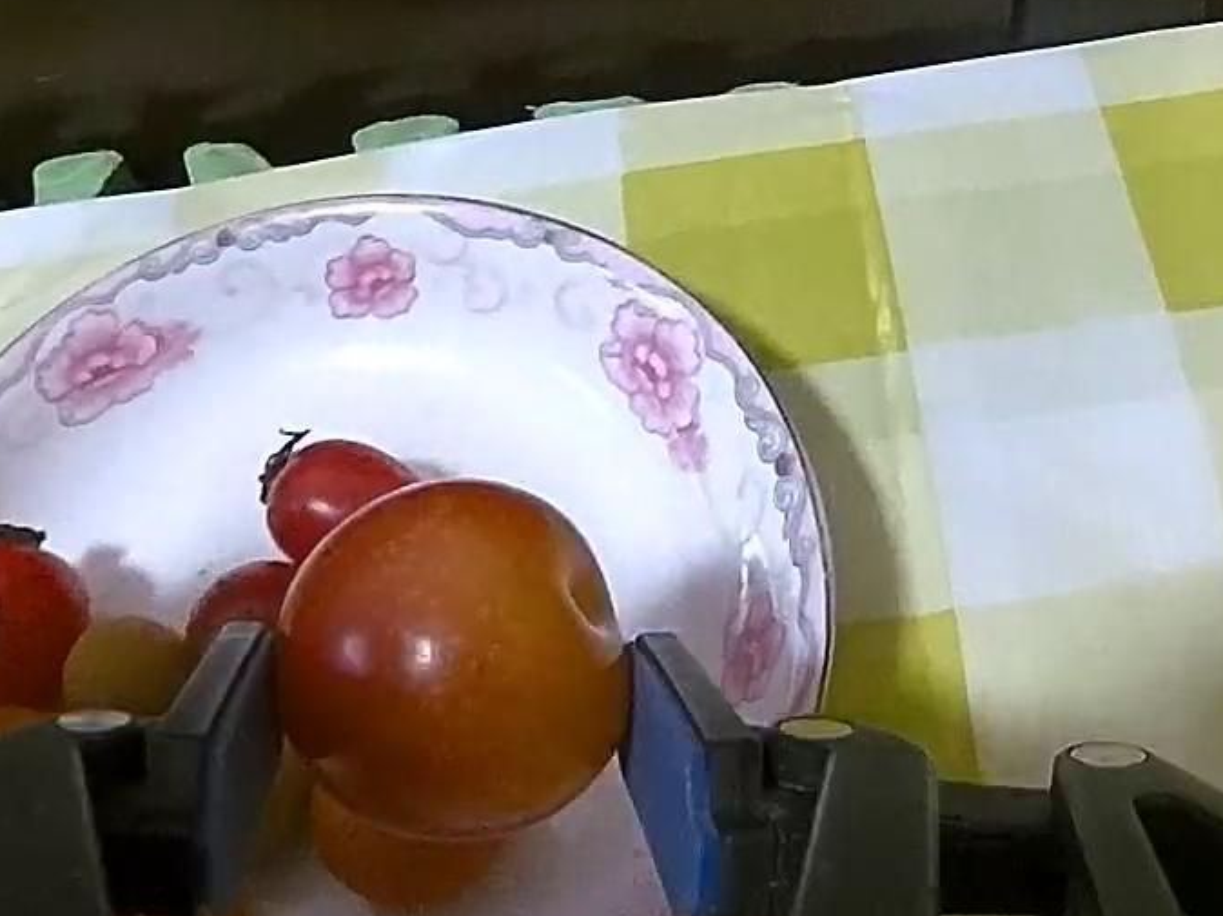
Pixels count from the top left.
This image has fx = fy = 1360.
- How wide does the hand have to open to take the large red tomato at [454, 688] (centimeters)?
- 3.5 centimeters
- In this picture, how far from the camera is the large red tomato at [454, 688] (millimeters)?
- 129 millimeters
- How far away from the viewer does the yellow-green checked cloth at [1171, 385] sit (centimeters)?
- 24.3 centimeters
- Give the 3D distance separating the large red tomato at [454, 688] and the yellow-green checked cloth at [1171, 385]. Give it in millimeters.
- 186 millimeters
